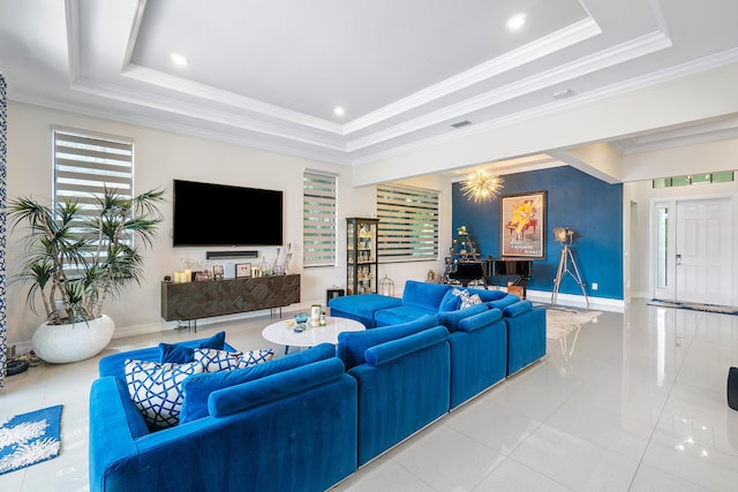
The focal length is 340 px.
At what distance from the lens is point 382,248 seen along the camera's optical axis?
26.3ft

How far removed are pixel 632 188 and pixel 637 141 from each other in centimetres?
159

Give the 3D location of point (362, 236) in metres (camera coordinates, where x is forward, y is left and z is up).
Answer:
(7.18, 0.13, 0.19)

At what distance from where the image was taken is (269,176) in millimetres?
6000

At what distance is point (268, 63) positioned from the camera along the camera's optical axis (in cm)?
372

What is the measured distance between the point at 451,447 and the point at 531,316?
6.10ft

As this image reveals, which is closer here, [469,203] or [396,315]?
[396,315]

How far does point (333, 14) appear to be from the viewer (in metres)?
2.90

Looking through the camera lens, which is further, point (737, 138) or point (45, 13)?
point (737, 138)

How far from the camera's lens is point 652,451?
2.24 metres

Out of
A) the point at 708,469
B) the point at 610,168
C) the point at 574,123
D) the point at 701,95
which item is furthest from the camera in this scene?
the point at 610,168

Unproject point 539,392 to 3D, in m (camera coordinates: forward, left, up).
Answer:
(3.07, -1.52, -1.31)

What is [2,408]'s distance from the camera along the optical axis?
274cm

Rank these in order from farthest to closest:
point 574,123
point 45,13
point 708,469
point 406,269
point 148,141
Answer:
point 406,269 > point 148,141 > point 574,123 > point 45,13 > point 708,469

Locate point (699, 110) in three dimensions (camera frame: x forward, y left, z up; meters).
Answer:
(3.25, -3.13, 1.29)

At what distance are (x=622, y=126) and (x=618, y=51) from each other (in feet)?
2.74

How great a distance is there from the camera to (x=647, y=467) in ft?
6.82

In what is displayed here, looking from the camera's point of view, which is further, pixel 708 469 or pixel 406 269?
pixel 406 269

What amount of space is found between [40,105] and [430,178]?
23.9ft

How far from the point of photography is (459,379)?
2.71 metres

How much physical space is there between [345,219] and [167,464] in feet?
19.7

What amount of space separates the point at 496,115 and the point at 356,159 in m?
3.10

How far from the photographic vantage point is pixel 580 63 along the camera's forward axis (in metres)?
3.42
